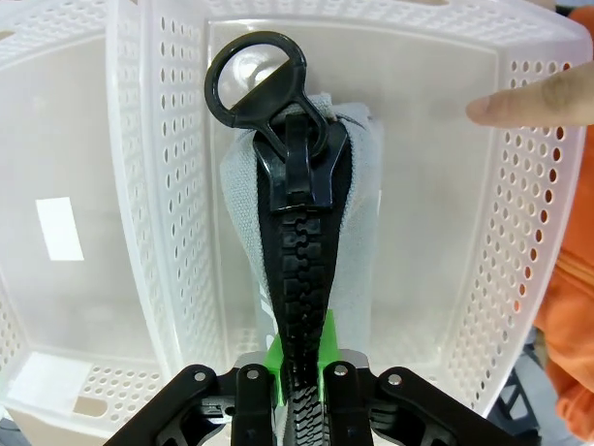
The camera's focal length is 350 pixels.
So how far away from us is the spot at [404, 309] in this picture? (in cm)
25.2 cm

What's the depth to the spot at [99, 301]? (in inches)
9.6 in

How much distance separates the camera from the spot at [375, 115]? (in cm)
20.0 cm

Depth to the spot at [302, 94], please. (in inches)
4.4 in

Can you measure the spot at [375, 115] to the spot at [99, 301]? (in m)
0.243 m

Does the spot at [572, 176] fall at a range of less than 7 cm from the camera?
no

